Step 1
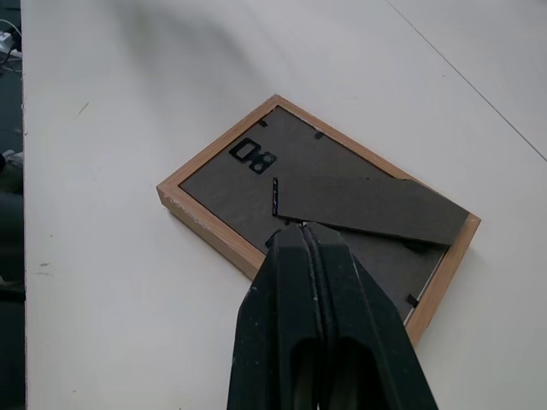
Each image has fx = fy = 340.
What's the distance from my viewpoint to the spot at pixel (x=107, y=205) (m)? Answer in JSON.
{"result_m": 0.227}

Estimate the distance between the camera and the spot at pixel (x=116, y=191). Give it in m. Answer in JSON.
{"result_m": 0.234}

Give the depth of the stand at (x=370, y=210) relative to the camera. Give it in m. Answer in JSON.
{"result_m": 0.201}

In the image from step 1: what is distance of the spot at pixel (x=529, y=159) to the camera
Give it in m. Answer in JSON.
{"result_m": 0.282}

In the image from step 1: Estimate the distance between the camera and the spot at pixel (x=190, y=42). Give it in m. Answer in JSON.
{"result_m": 0.328}

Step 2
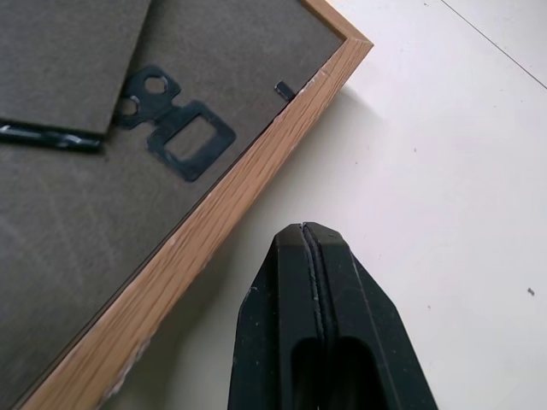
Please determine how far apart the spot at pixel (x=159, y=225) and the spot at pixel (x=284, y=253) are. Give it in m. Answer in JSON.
{"result_m": 0.032}

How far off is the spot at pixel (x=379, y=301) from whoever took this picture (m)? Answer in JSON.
{"result_m": 0.065}

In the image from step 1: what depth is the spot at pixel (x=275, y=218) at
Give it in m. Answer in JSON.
{"result_m": 0.197}

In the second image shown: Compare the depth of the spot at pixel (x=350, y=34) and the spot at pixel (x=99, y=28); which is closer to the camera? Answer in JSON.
{"result": "spot at pixel (x=99, y=28)"}

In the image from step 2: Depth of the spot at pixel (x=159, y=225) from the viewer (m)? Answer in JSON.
{"result_m": 0.082}

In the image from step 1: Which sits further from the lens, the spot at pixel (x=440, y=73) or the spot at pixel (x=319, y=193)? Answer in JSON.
{"result": "spot at pixel (x=440, y=73)"}

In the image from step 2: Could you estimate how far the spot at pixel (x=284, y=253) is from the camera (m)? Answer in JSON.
{"result_m": 0.072}

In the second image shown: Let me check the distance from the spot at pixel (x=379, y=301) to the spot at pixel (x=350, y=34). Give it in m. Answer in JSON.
{"result_m": 0.118}

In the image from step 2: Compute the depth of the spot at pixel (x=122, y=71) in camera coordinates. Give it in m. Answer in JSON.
{"result_m": 0.100}

